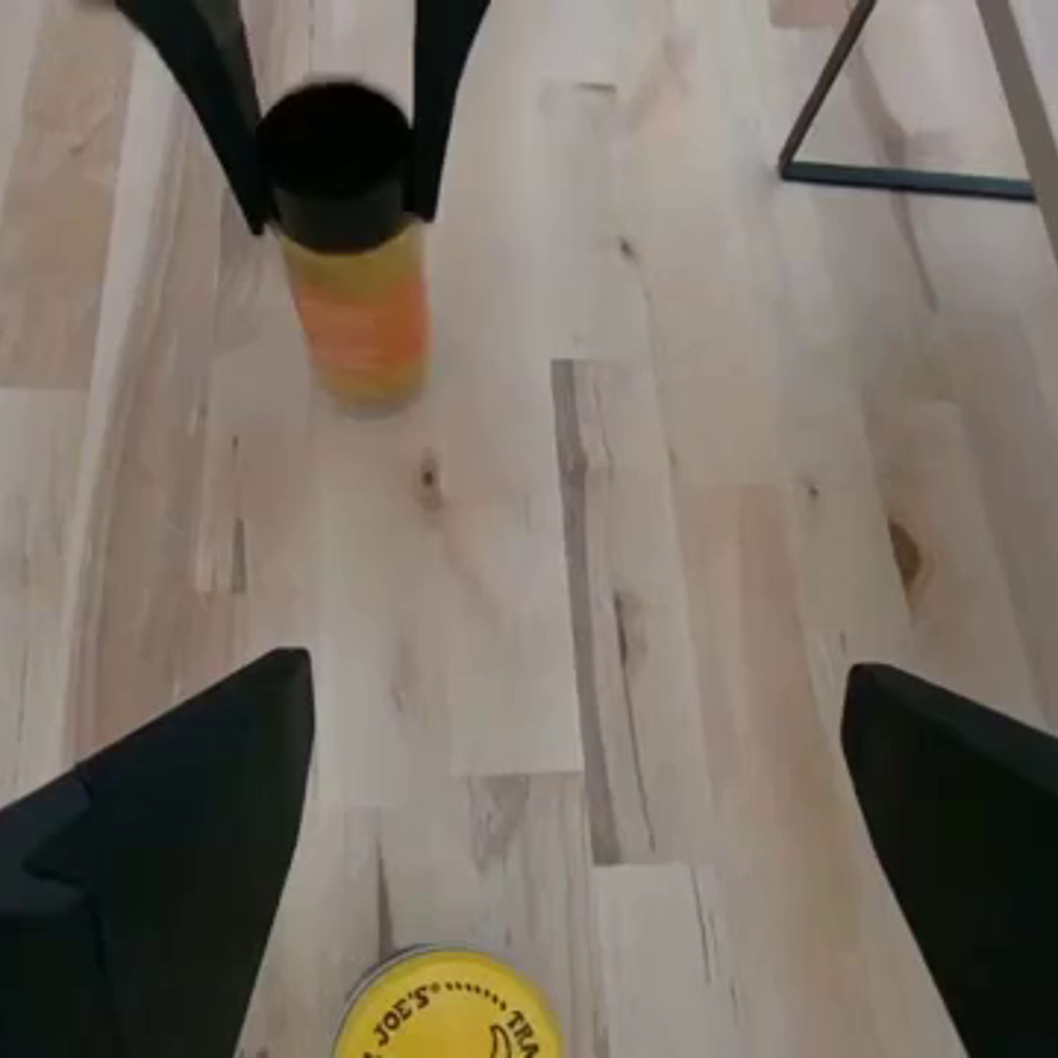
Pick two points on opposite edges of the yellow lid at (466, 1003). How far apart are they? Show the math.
True size ≈ 4.0 cm
Endpoints: (354, 1003), (545, 1003)
Apparent size = 545 − 354 = 191 px
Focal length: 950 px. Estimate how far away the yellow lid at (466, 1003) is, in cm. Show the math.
Distance from the camera = focal length × true size ÷ apparent size = 950 × 4.0 ÷ 191 = 19.9 cm
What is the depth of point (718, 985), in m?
0.307
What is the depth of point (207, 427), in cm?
36.2
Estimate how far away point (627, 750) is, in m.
0.333
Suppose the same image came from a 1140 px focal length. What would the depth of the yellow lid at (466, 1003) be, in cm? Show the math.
Distance from the camera = focal length × true size ÷ apparent size = 1140 × 4.0 ÷ 191 = 23.9 cm
